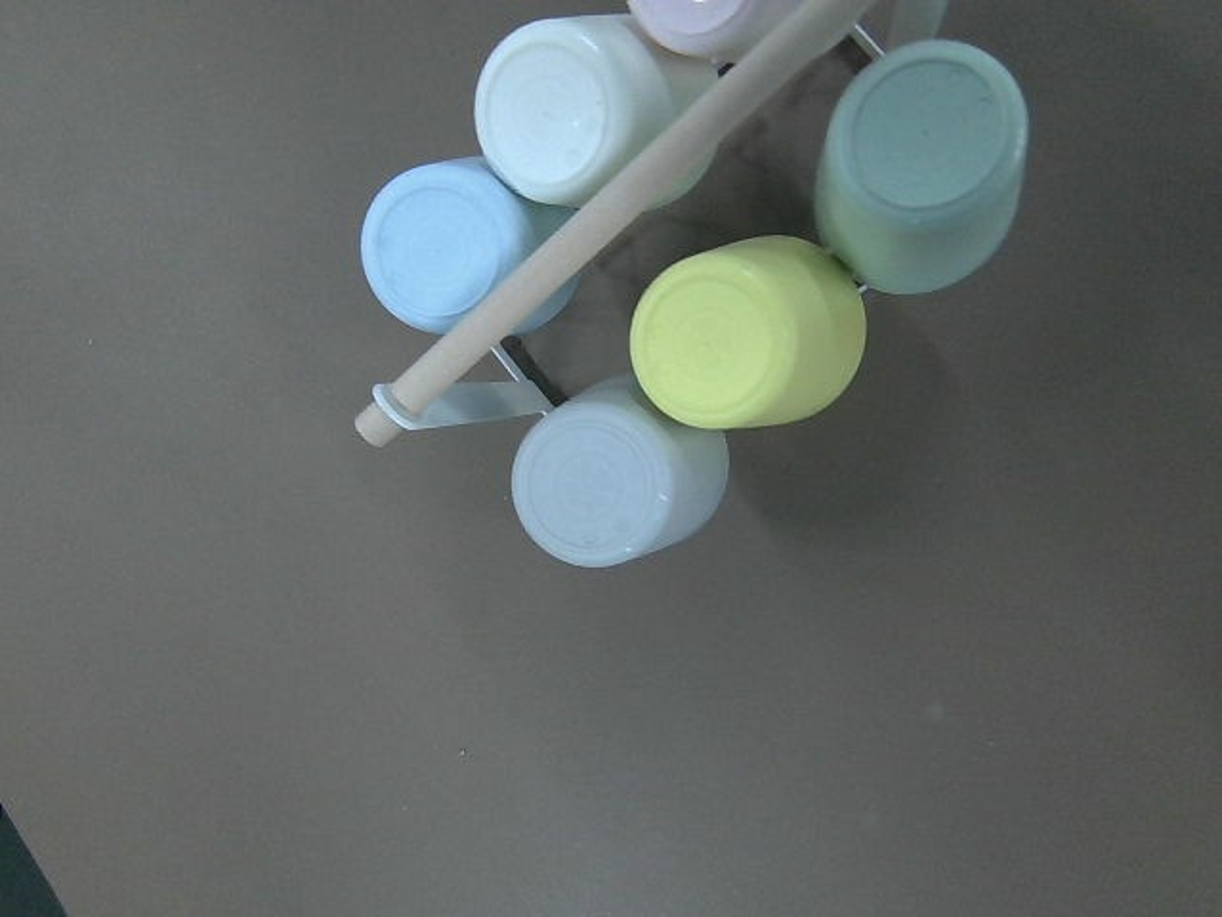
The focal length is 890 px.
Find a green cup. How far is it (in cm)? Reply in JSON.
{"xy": [921, 163], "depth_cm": 26.2}
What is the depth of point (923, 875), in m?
0.442
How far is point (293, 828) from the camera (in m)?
0.525
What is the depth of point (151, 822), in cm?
54.8
